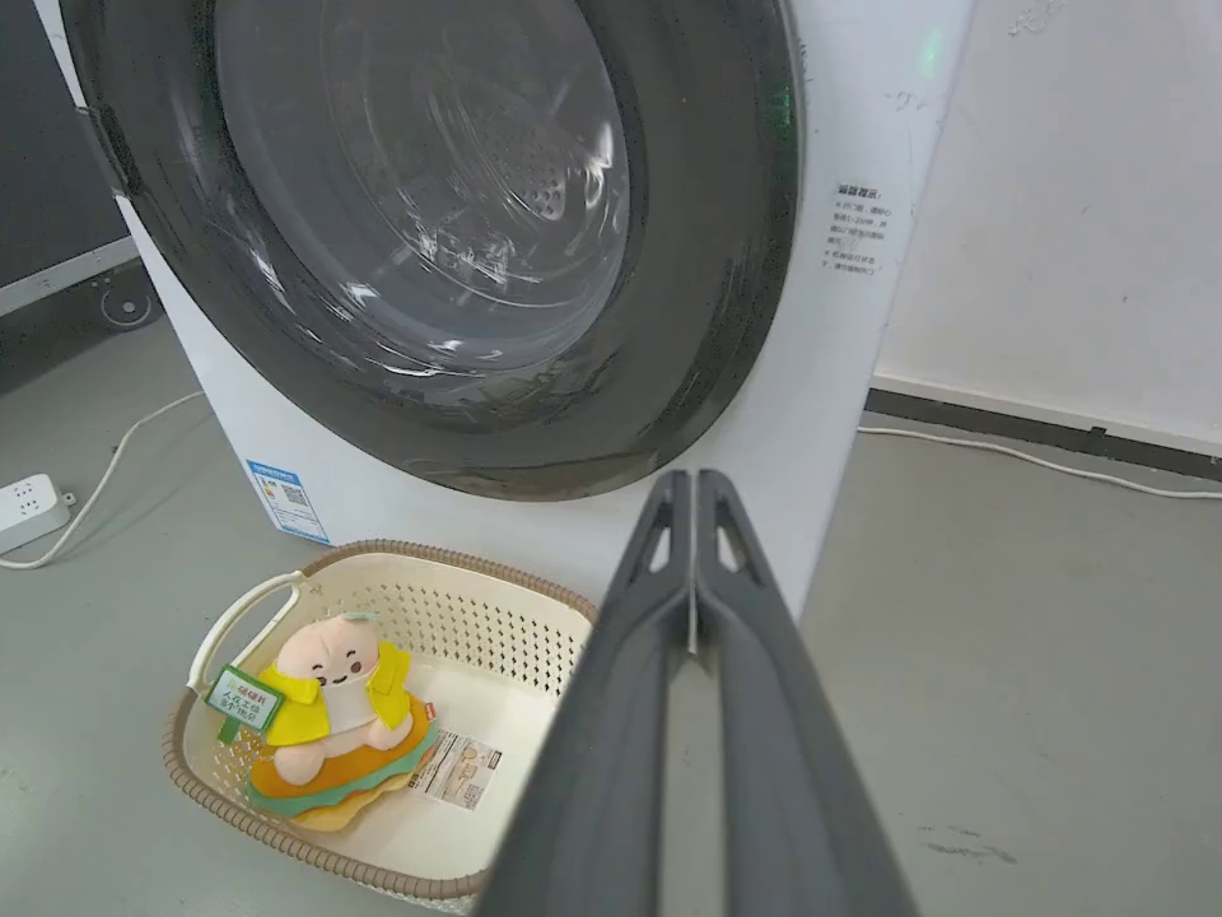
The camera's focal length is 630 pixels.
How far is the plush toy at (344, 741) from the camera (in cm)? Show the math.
Real size ≈ 16.9 cm
Endpoints: (337, 828), (356, 615)
Apparent size = sqrt((356 - 337)^2 + (828 - 615)^2) = 214 px
Depth = focal length * real size / apparent size = 630 * 16.9 / 214 = 49.8 cm
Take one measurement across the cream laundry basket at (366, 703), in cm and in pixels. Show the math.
Real size ≈ 24.8 cm
Endpoints: (300, 860), (433, 547)
Apparent size = sqrt((433 - 300)^2 + (860 - 547)^2) = 340 px
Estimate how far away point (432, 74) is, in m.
0.408
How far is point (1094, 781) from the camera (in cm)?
56.8
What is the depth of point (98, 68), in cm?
38.1
